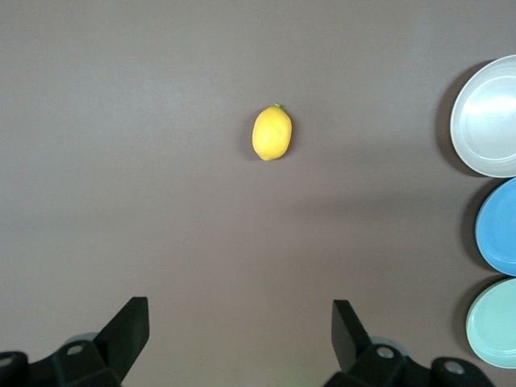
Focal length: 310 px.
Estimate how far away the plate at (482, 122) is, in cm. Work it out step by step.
Physical span ≈ 17.4 cm
Edges: (482, 68), (482, 173)
Span in the image = 173 - 68 = 105 px
Depth = focal length · physical span / span in the image = 310 · 17.4 / 105 = 51.4 cm
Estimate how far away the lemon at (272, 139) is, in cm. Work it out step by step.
Physical span ≈ 8.5 cm
Edges: (272, 106), (272, 159)
Span in the image = 159 - 106 = 53 px
Depth = focal length · physical span / span in the image = 310 · 8.5 / 53 = 49.7 cm
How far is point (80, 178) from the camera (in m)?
0.572
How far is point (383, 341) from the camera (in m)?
0.634
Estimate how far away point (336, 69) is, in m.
0.523
